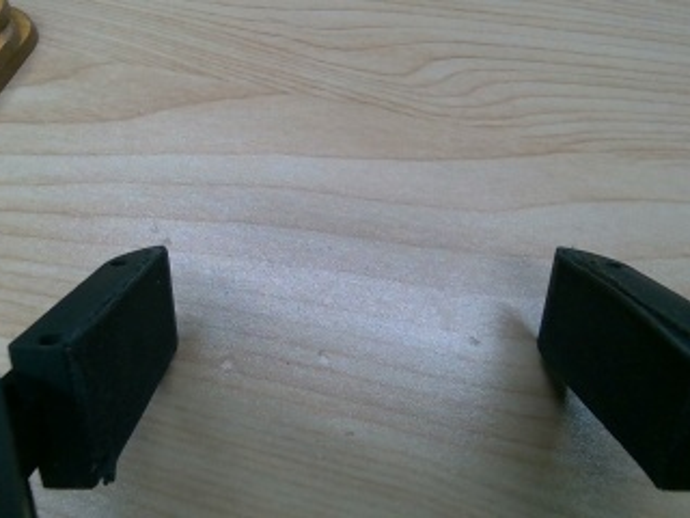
Operator: Which sits in front relative to the camera, the surface at (663, 288) or the surface at (512, 214)?
Robot: Of the surface at (663, 288) and the surface at (512, 214), the camera is closer to the surface at (663, 288).
Operator: Farther one, the surface at (587, 262) or the surface at (65, 167)?
Robot: Comparing the surface at (65, 167) and the surface at (587, 262), the more distant object is the surface at (65, 167).
Operator: Let me know the depth of the surface at (354, 162).
Robot: In this image, the depth of the surface at (354, 162) is roughly 12.4 cm.
Operator: How far away from the viewer does the surface at (645, 208) sit?
Robot: The camera's distance to the surface at (645, 208) comes out to 12.2 cm.
Operator: Not the pixel distance, the real one: how far is the surface at (645, 208) from the surface at (65, 167)?
Robot: Taking depth into account, the surface at (645, 208) and the surface at (65, 167) are 15.0 cm apart.
